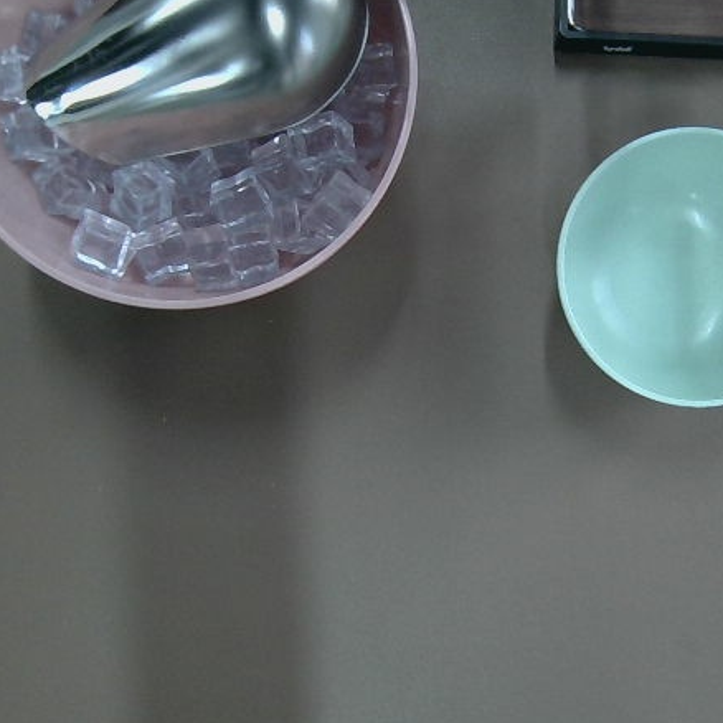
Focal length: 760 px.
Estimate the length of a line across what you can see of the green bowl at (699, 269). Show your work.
Physical size ~ 13.7 cm
Opposite edges: (696, 127), (696, 406)
Size in the image = 406 - 127 = 279 px
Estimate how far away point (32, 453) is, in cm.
40.1
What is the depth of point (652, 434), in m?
0.419
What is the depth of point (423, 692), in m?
0.407
